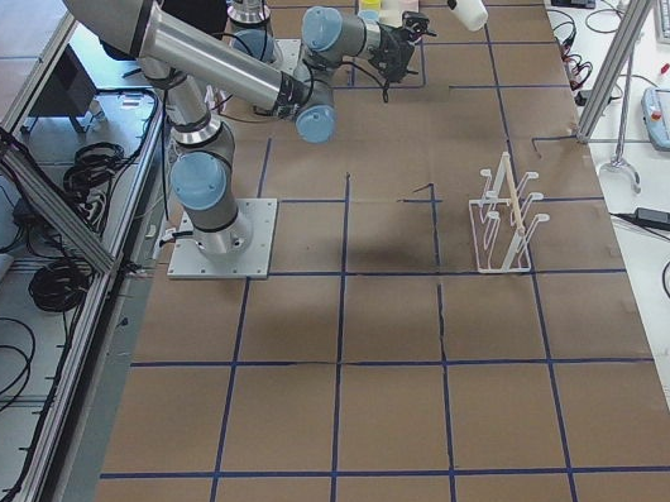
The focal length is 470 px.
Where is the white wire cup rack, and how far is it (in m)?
(502, 230), 1.227 m
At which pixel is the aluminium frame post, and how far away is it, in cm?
(628, 24), 110.1 cm
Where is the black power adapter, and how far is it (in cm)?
(651, 218), 133.4 cm
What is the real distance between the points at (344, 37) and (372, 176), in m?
0.468
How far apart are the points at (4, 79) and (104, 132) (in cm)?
91.8
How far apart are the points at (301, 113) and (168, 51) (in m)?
0.238
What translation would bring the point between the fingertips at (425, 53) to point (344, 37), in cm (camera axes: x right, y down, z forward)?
-17.3, 7.1, -19.7
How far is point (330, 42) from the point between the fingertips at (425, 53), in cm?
29.8
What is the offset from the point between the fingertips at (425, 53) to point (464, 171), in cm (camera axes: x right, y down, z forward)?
13.4, 21.1, 25.0
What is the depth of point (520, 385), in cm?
103.1
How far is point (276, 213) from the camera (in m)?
1.270
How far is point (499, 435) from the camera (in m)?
0.979
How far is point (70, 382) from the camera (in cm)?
173.1
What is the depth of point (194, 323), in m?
1.115
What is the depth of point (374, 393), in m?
1.026
